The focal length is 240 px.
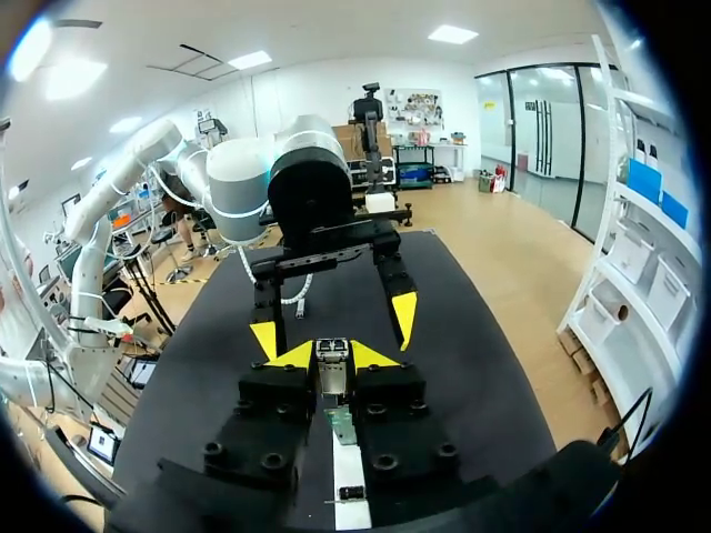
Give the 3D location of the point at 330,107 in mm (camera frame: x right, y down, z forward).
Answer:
(-183, -2598, 3404)

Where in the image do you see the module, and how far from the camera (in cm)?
(331,358), 10.9 cm

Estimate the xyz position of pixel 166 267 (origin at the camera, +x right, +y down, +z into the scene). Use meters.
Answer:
(-2.339, 0.107, 2.503)

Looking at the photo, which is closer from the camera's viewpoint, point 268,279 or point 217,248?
point 268,279

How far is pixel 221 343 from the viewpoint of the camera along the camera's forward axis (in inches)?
15.89

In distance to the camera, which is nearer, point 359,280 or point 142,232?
point 359,280

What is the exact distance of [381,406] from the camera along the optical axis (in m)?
0.067

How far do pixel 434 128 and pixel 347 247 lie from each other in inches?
175.65

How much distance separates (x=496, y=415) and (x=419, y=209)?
2.895m

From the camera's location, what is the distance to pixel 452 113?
3.402 metres

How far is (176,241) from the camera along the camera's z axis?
3163 millimetres

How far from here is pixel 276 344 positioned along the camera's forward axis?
0.518 feet

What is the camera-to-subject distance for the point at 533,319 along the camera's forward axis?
1107mm

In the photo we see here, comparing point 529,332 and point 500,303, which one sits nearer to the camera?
point 529,332

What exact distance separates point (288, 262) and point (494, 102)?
4888mm

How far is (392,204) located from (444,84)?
3.204 meters

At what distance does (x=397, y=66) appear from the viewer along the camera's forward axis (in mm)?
2982

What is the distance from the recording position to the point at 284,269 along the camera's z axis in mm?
212
